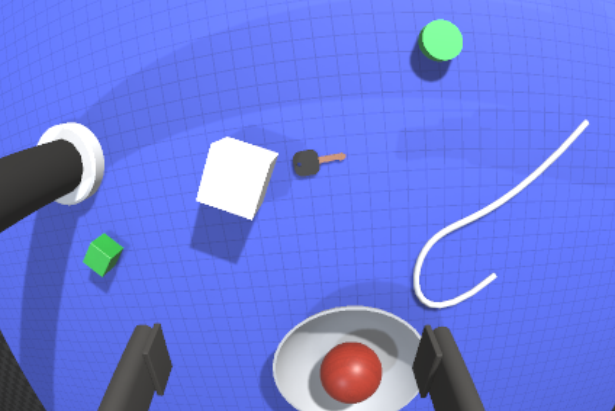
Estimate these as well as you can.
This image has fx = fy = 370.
> distance from camera to the cube @ (102,254)?
36.7 cm.
> How far does the arm still need to advance before the fingertips are even with the ball @ (350,372)?
14.7 cm.
> How far must you still advance to be level with point (261,368)?
21.3 cm.
